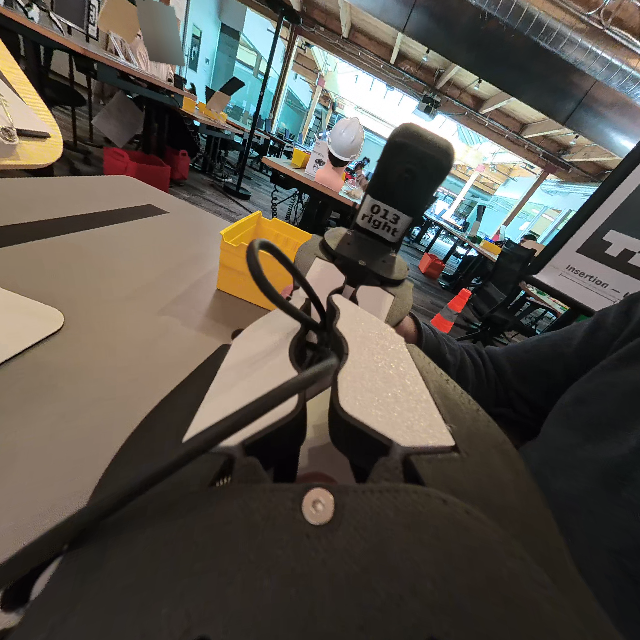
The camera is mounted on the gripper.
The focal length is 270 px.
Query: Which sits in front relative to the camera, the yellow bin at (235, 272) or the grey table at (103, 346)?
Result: Looks like the grey table.
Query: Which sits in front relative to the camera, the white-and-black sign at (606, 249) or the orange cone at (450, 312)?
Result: Looks like the white-and-black sign.
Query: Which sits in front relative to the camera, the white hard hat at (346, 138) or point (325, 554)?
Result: Looks like point (325, 554).
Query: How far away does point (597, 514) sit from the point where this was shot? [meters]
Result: It's roughly 0.22 m from the lens.
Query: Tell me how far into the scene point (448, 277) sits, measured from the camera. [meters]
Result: 4.73 m, roughly.
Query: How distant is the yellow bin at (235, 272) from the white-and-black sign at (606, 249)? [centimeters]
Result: Estimated: 70 cm.
